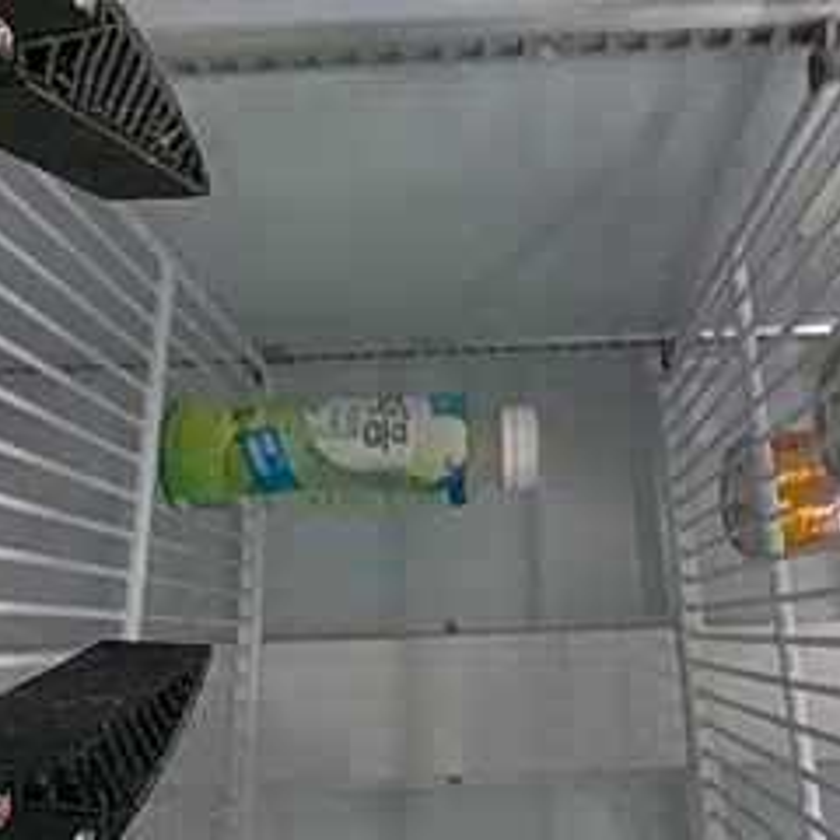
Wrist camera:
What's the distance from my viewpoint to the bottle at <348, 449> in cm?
34.6 cm
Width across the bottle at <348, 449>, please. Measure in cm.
4.9 cm
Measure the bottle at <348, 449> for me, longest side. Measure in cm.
17.3 cm
